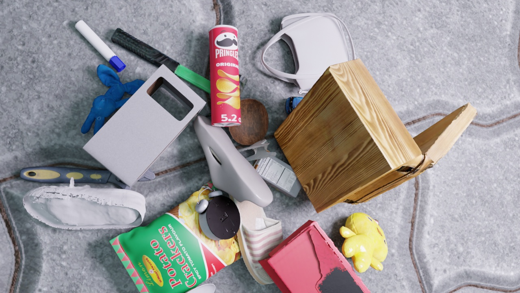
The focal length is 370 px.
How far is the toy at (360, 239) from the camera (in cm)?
91.0
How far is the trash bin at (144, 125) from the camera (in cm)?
78.9
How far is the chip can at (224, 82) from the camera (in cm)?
85.6
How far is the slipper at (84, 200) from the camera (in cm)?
78.4
